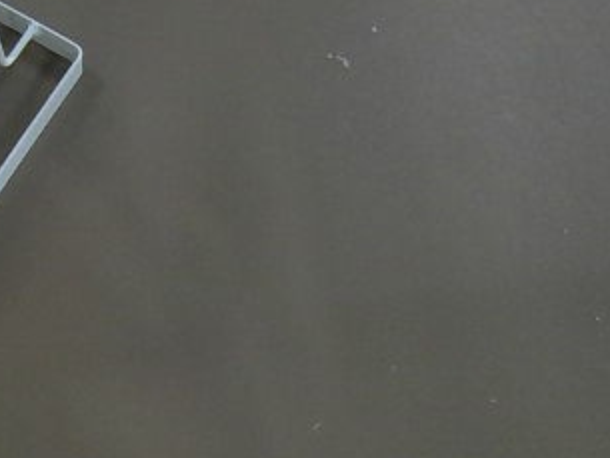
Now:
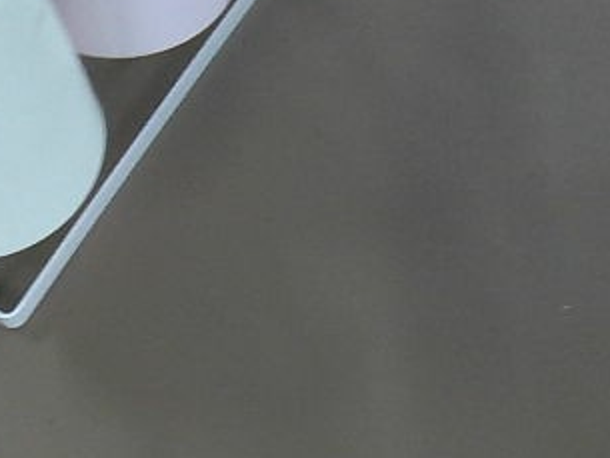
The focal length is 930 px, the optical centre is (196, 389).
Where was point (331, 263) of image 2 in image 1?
[103, 398]
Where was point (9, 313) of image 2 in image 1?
out of view
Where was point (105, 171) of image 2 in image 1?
out of view
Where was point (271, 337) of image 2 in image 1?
out of view
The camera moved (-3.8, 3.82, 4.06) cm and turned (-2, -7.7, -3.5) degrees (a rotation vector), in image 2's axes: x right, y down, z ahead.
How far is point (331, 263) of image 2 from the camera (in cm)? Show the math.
In image 1: (103, 398)
Lens distortion: small
With the camera's turn undone = (103, 398) rotated by (2, 7.7, 3.5) degrees = (229, 364)
Parallax in x = 229 - 331 = -102 px
Pixels from centre = 229 - 196 = 33 px
Depth = (focal length · move right - pixels from centre · move ahead) / parallax = (930 · (-3.8) - 33 · 4.06) / (-102) = (-3534 - 133.98) / (-102) = -3667.98 / (-102) = 36.0 cm
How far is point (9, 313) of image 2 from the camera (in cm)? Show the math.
In image 1: out of view, so can't triangulate
Estimated depth ≈ 35.9 cm
